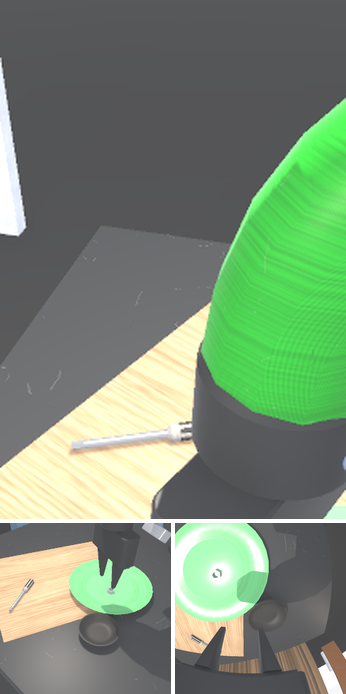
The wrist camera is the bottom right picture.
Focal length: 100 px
- How far off is the plate at (209, 555) from the screwdriver at (197, 640) in metres? Answer in JSON.
- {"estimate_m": 0.263}
- Tell me the distance from the viewpoint to the plate at (209, 555). Report lengths in metres. Answer in JSON.
- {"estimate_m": 0.151}
- The spot at pixel (304, 659) is how far from the spot at pixel (187, 596) in metres? Answer in JSON.
- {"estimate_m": 0.761}
- Does the spot at pixel (298, 668) fall at a range of less than 0.22 m from the camera? Answer in JSON.
- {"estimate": false}
- Of the spot at pixel (303, 526) and the screwdriver at (197, 640), which is a longer way from the camera? Answer in JSON.
- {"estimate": "screwdriver at (197, 640)"}
- What's the camera depth reading for the spot at pixel (304, 659) in metres? Answer in JSON.
- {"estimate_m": 0.589}
- distance from camera to the spot at pixel (322, 550) in metres? Answer in JSON.
- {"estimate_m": 0.179}
- Measure how far the spot at pixel (303, 526) and the spot at pixel (328, 566) are from each other. Report lengths in metres. Answer in JSON.
- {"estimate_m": 0.124}
